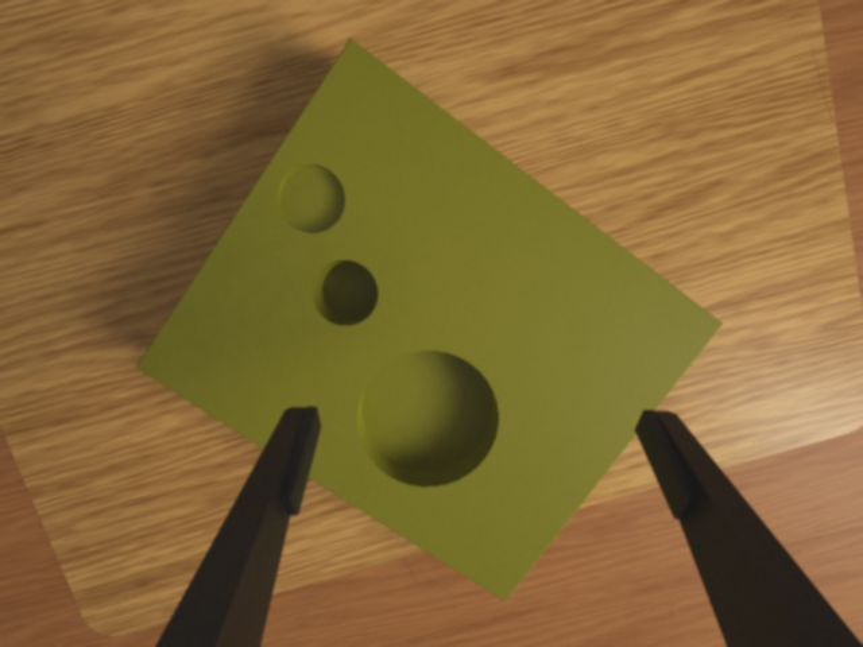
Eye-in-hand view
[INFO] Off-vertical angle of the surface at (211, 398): 90 degrees
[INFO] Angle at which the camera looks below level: 82 degrees
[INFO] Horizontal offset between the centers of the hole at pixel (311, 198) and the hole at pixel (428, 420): 3 inches
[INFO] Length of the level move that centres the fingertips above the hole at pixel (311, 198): 3 inches
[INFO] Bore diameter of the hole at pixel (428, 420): 2 inches
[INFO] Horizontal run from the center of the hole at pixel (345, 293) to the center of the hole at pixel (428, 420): 2 inches
